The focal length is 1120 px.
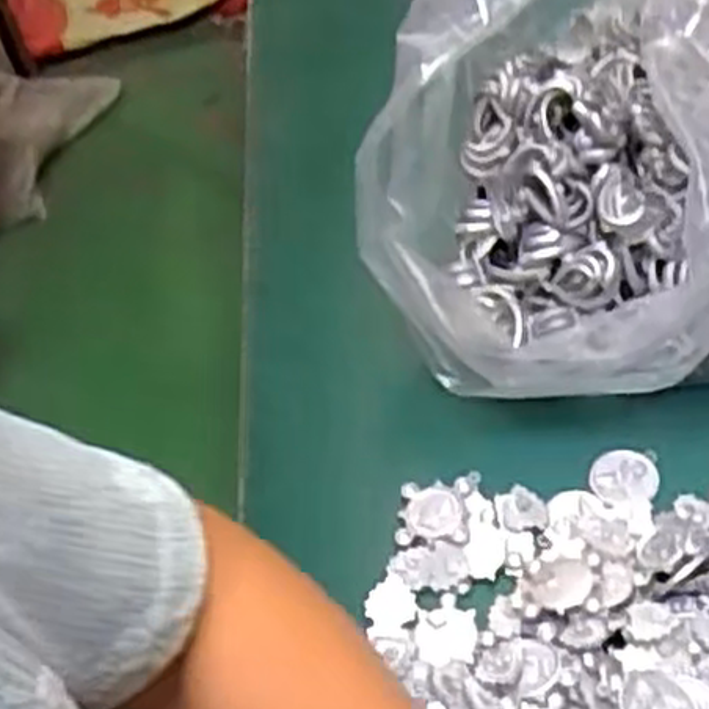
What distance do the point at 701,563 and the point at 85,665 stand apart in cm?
23.7

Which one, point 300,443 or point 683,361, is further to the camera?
point 300,443

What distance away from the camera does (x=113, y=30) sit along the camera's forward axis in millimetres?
2080

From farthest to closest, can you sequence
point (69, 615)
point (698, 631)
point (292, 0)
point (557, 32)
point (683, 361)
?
point (292, 0), point (557, 32), point (683, 361), point (698, 631), point (69, 615)

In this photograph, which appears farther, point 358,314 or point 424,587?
point 358,314

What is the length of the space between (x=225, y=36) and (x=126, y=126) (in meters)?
0.225

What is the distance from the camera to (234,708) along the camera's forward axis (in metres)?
0.317

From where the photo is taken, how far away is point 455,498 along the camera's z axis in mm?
471

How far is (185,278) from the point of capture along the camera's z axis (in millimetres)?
1940

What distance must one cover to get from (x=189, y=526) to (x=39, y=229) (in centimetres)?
172.3

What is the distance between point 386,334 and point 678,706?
0.795 ft

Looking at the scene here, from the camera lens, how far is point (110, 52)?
2.028 meters

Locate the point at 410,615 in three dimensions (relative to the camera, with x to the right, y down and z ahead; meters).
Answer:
(0.022, 0.105, 0.441)

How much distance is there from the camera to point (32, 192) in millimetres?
1789

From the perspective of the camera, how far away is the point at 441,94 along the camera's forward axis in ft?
1.596

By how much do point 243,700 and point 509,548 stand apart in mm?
172

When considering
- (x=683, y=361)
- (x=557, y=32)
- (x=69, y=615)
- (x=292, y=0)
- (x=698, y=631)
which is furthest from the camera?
(x=292, y=0)

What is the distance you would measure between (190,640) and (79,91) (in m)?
1.746

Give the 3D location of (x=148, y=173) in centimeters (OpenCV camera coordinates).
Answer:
(-33.4, -29.1, 187.6)

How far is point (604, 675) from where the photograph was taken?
0.402m

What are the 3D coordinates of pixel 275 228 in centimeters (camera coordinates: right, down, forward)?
(-3.9, -6.2, 56.3)

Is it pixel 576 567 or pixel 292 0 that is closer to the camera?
pixel 576 567

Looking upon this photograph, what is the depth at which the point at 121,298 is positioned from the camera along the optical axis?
1.997 metres
